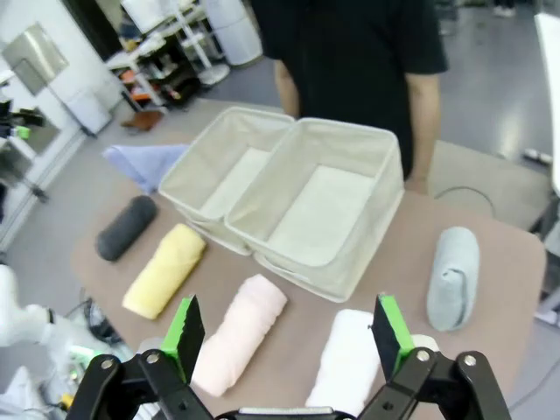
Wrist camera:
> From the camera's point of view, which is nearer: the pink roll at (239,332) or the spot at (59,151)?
It's the pink roll at (239,332).
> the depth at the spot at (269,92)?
The spot at (269,92) sits about 265.4 cm away.
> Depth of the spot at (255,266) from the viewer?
Its depth is about 64.1 cm.
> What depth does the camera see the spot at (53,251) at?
Roughly 249.7 cm from the viewpoint.
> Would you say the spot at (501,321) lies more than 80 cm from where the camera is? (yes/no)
No.
